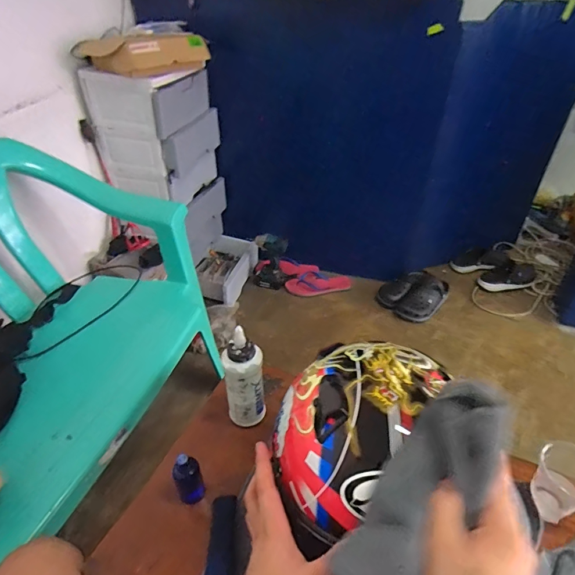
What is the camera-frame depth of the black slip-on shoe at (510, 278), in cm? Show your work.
Opposite edges: (476, 281), (536, 272)
Actual size across the line of sight ≈ 26.3 cm
Size in the image = √((536 - 476)² + (281 - 272)²) = 61 px
Focal length ≈ 390 px
Distance from the camera = focal length × actual size / size in the image = 390 × 26.3 / 61 = 168.1 cm
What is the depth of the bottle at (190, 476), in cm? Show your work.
Opposite edges: (180, 454), (194, 504)
Actual size across the line of sight ≈ 7.2 cm
Size in the image = √((194 - 180)² + (504 - 454)²) = 52 px
Distance from the camera = focal length × actual size / size in the image = 390 × 7.2 / 52 = 54.0 cm
